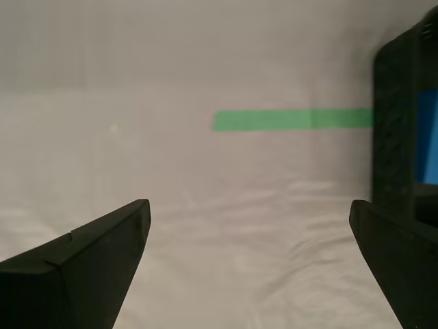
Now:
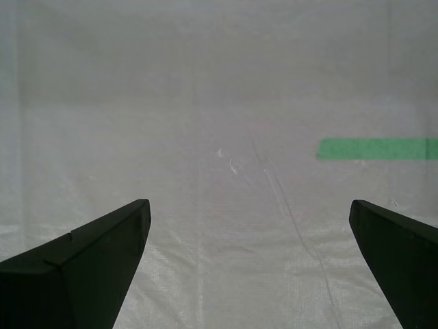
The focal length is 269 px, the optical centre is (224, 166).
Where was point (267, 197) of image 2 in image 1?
[164, 172]
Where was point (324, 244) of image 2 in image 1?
[223, 214]
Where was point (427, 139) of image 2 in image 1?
[312, 109]
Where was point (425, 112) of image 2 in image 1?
[310, 84]
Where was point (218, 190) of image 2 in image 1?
[114, 168]
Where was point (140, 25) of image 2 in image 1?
out of view
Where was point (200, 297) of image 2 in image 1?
hidden
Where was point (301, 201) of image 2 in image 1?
[198, 174]
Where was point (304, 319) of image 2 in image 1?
[208, 287]
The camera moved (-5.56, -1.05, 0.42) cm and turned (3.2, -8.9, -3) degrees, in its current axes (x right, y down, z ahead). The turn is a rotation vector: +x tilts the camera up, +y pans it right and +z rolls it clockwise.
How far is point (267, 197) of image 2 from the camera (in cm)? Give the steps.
Match in image 1: (164, 172)
Lens distortion: small
Corrected for the turn = (164, 172) rotated by (-3.2, 8.9, 3) degrees = (206, 185)
Parallax in x = 206 - 267 = -61 px
Pixels from centre = 206 - 224 = -18 px
Depth = (focal length * move right - pixels from centre * move ahead) / parallax = (269 * (-5.56) - (-18) * 0.42) / (-61) = (-1495.64 - (-7.56)) / (-61) = -1488.08 / (-61) = 24.4 cm
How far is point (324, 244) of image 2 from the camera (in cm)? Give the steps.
Match in image 1: (223, 214)
Lens distortion: small
Corrected for the turn = (223, 214) rotated by (-3.2, 8.9, 3) degrees = (262, 231)
Parallax in x = 262 - 324 = -62 px
Pixels from centre = 262 - 224 = 38 px
Depth = (focal length * move right - pixels from centre * move ahead) / parallax = (269 * (-5.56) - 38 * 0.42) / (-62) = (-1495.64 - 15.96) / (-62) = -1511.6 / (-62) = 24.4 cm
